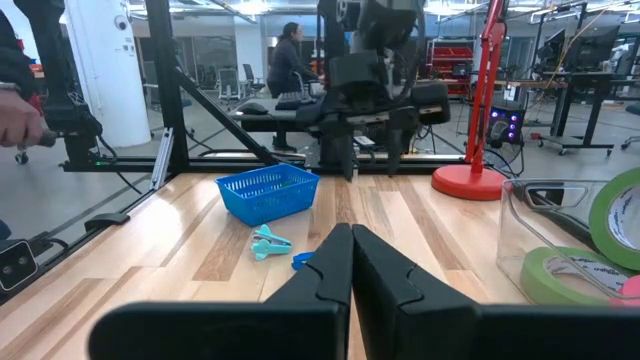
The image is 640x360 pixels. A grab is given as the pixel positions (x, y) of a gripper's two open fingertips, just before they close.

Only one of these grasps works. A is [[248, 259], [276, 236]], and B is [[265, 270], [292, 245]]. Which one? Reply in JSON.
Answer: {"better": "A", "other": "slips"}

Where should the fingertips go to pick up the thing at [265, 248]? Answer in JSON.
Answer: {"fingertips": [[246, 237], [284, 260]]}

